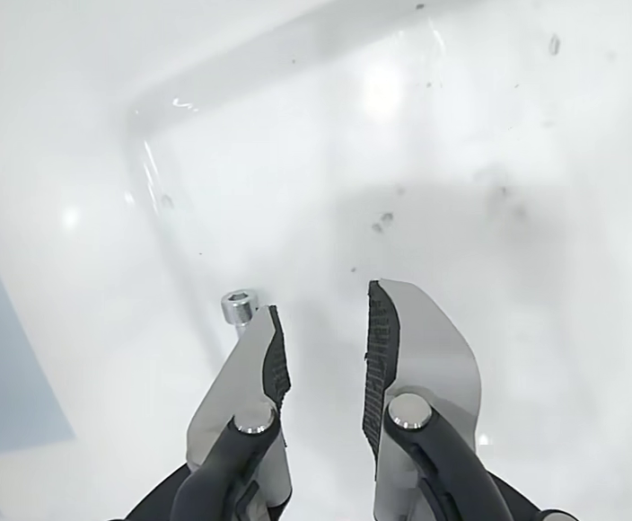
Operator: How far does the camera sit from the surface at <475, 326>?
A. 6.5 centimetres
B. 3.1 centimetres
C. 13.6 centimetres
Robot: C. 13.6 centimetres
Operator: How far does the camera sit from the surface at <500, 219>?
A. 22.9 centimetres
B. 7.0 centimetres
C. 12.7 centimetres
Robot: C. 12.7 centimetres
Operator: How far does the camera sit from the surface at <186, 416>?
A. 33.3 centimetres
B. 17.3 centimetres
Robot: B. 17.3 centimetres
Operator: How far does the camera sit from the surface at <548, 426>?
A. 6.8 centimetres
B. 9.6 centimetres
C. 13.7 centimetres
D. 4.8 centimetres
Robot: C. 13.7 centimetres
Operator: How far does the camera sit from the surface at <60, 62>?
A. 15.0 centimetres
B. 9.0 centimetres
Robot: A. 15.0 centimetres
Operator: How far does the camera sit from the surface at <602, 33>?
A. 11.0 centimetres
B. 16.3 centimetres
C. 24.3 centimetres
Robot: A. 11.0 centimetres
